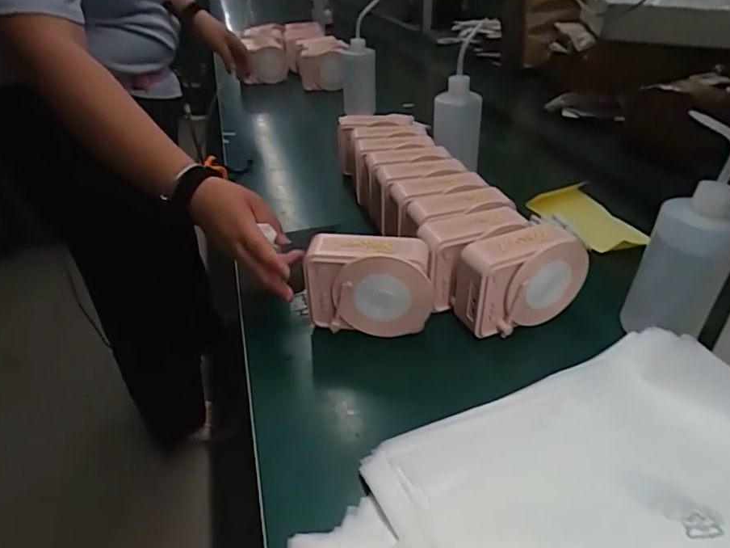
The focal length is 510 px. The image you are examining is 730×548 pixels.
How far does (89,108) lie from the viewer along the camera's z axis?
2.058 ft

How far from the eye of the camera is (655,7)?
1.079m

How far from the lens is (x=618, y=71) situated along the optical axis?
1.137 m

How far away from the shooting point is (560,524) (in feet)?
1.162

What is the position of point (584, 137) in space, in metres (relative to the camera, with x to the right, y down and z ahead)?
(0.504, -0.313, 1.171)

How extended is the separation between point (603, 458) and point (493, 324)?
0.171m

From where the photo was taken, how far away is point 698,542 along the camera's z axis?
1.104 feet

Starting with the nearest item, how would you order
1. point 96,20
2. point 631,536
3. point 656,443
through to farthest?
point 631,536 < point 656,443 < point 96,20

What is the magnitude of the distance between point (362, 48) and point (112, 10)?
0.533 metres

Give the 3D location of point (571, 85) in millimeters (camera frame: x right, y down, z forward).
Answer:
(497, -453, 1227)

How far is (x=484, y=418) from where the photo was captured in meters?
0.447

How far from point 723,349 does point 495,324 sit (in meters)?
0.199

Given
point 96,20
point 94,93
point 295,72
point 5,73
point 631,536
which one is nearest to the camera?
point 631,536

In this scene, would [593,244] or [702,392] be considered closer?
[702,392]

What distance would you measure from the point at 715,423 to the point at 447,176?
39.3cm

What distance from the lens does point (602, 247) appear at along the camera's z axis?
2.301 feet

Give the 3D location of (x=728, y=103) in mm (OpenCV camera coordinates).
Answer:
(661, -310, 923)

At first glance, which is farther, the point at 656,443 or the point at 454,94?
the point at 454,94

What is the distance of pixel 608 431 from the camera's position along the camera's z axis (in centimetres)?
42.4

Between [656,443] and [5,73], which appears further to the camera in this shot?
[5,73]

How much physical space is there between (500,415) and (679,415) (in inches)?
5.73

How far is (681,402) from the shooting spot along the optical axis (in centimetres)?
43.0

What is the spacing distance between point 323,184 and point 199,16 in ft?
2.247
